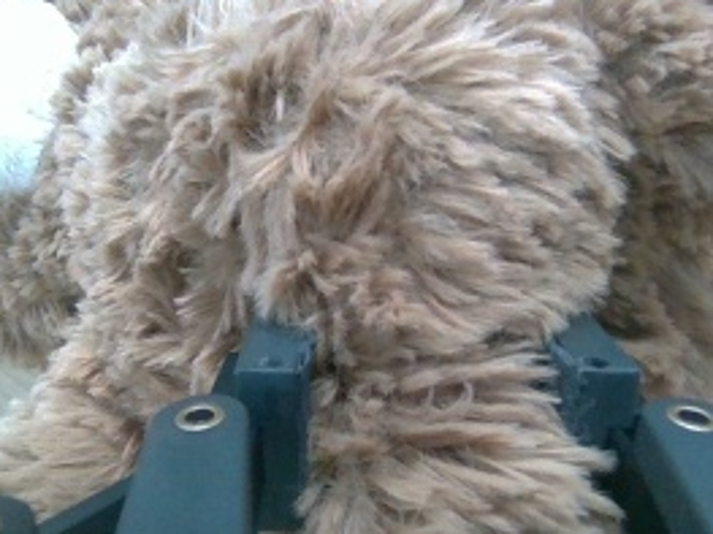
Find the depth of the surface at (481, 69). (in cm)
Close to 8.3 centimetres.
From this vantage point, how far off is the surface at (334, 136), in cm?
The surface at (334, 136) sits about 8.2 centimetres away.
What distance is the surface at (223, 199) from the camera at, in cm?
The camera is 8.5 centimetres from the surface at (223, 199).
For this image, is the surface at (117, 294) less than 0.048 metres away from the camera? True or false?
false
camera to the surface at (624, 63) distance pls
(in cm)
Depth: 9.0 centimetres.
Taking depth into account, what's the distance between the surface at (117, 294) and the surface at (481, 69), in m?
About 0.065 metres apart.
